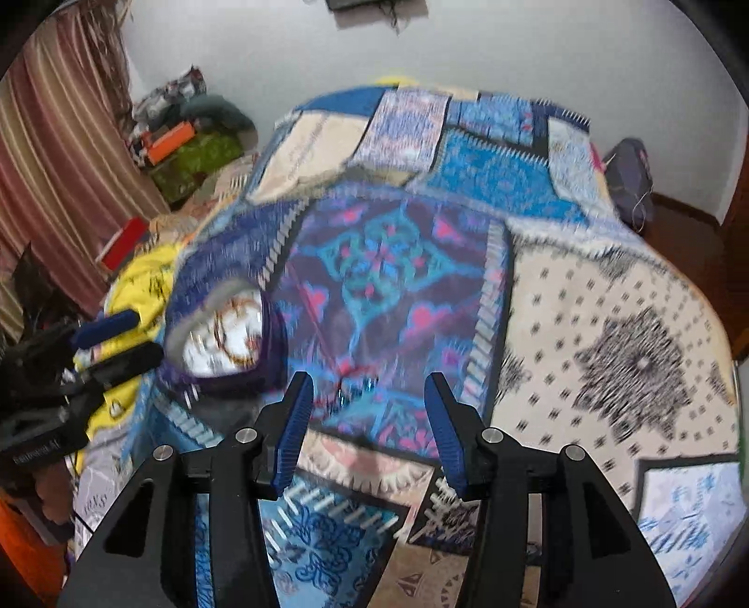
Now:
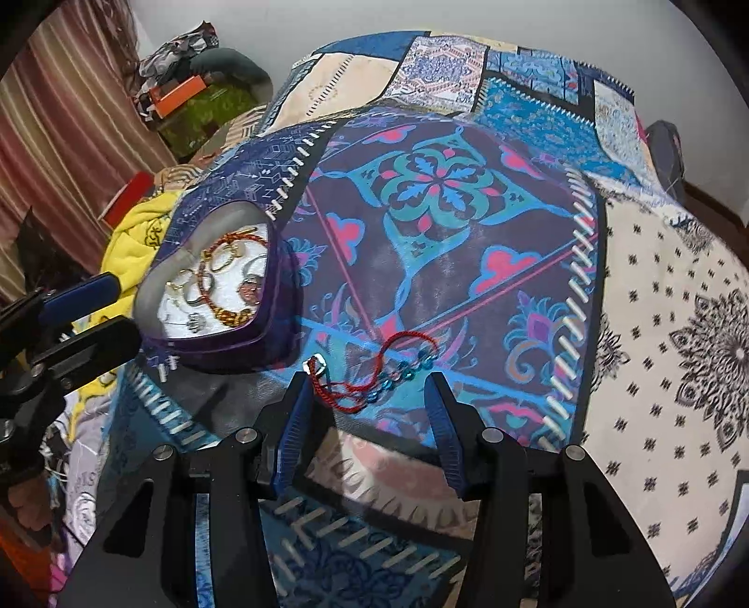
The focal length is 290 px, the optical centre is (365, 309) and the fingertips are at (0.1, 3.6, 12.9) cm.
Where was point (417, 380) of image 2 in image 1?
[364, 397]
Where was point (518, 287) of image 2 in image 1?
[435, 332]
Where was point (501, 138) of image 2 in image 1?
[438, 209]
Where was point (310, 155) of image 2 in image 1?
[289, 235]
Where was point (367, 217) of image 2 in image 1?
[330, 286]
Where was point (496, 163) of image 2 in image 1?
[428, 235]
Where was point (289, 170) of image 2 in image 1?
[274, 248]
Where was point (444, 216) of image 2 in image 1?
[383, 285]
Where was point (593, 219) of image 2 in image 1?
[501, 274]
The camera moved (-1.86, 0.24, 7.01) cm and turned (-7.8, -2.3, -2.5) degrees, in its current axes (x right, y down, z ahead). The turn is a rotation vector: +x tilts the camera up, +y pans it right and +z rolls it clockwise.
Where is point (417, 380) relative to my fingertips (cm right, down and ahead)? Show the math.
Same point in image 1: (364, 397)
Lens distortion: small
Corrected for the turn = (364, 397) rotated by (7.8, 2.3, 2.5) degrees = (373, 356)
Parallax in x = 373 - 417 = -44 px
Pixels from centre = 373 - 365 = 8 px
Depth = (focal length * move right - pixels from centre * move ahead) / parallax = (290 * (-1.86) - 8 * 7.01) / (-44) = (-539.4 - 56.08) / (-44) = -595.48 / (-44) = 13.5 cm
Right of the camera = (x - centre x) * depth / focal length = (417 - 365) * 13.5 / 290 = 2.4 cm
Down from the camera = (y - centre y) * depth / focal length = (380 - 309) * 13.5 / 290 = 3.3 cm
From the fingertips = (right, down, depth) - fingertips = (2.4, 3.3, 13.5) - (0.1, 3.6, 12.9) = (2.3, -0.3, 0.6) cm
Between the fingers? maybe
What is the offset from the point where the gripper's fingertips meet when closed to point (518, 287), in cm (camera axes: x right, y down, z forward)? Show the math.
Same point in image 1: (435, 332)
Lens distortion: too large to triangulate
Depth ~ 12.7 cm
Right of the camera ~ 7.5 cm
Down from the camera ~ -1.1 cm
From the fingertips = (right, down, depth) - fingertips = (7.5, -1.1, 12.7) - (0.1, 3.6, 12.9) = (7.4, -4.7, -0.2) cm
Between the fingers? no
